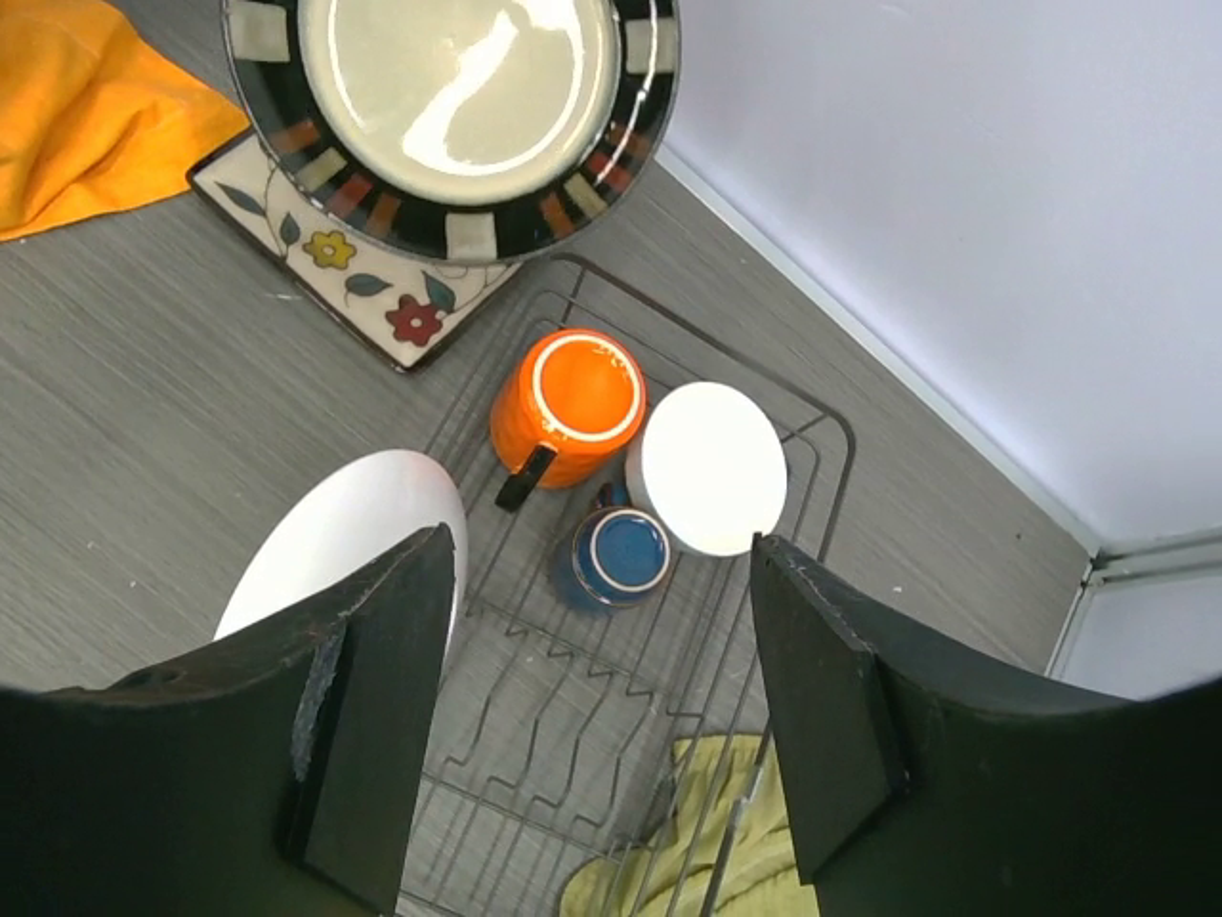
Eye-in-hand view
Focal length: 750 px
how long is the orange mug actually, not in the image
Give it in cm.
11.1
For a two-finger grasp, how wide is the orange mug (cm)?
7.8
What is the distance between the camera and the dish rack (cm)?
50.7
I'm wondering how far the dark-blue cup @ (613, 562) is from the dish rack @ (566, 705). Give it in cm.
12.9
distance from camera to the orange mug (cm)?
45.6
